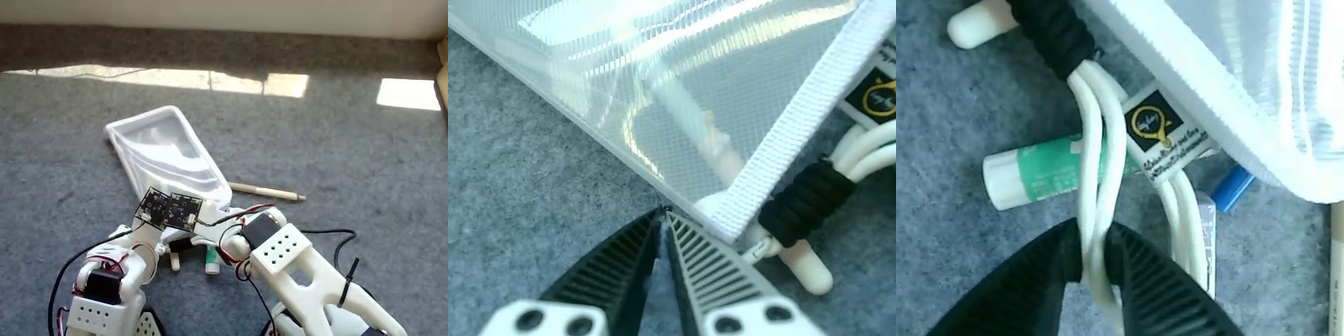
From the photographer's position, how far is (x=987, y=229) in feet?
0.504

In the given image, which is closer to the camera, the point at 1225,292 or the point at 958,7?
the point at 958,7

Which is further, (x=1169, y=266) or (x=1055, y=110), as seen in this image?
(x=1055, y=110)

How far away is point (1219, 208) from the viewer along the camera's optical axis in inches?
5.97

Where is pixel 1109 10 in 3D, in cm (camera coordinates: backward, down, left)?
(-9.9, -4.0, 0.3)

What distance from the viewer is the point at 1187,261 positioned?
5.08 inches

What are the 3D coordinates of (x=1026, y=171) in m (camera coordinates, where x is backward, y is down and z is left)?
(-0.132, 0.001, 0.031)

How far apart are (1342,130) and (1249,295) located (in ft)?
0.278

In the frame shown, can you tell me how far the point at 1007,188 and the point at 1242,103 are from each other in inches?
3.10

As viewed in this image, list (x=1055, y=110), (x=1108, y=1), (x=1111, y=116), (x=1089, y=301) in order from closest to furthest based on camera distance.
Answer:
(x=1108, y=1)
(x=1111, y=116)
(x=1055, y=110)
(x=1089, y=301)

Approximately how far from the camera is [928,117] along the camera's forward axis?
140 millimetres

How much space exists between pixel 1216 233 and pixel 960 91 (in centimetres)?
11.3

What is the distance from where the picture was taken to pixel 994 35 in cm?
13.0

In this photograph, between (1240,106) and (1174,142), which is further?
(1174,142)

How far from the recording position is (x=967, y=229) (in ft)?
0.500

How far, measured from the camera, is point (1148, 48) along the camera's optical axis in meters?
0.101

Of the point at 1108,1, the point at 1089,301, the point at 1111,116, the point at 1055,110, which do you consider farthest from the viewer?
the point at 1089,301

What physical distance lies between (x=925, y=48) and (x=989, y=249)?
0.078 meters

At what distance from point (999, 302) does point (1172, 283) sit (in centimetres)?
4.1

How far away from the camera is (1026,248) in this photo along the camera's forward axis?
11.0 cm

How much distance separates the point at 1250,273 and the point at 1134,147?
0.276ft

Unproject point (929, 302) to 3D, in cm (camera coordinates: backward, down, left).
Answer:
(-15.8, 5.3, 7.5)

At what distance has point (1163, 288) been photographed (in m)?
0.097
